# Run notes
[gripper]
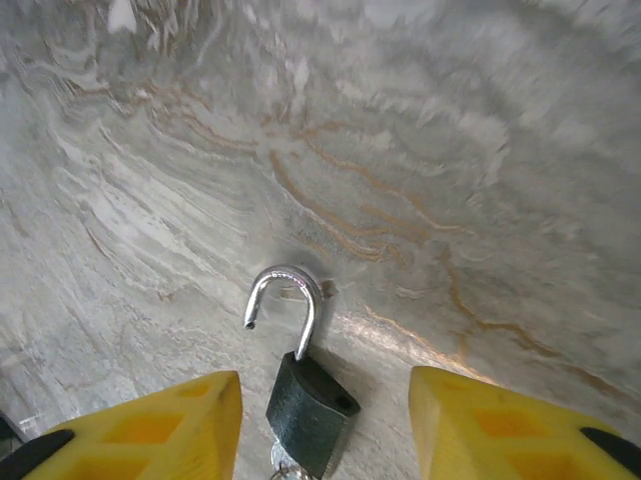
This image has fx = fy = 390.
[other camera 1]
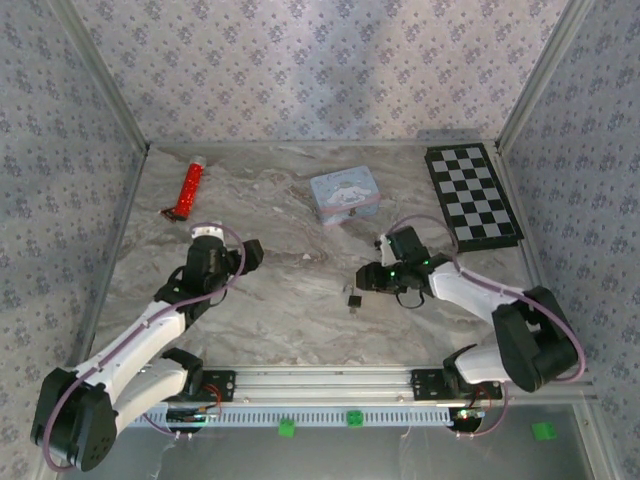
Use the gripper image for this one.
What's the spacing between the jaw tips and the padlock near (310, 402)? About 3.5 cm.
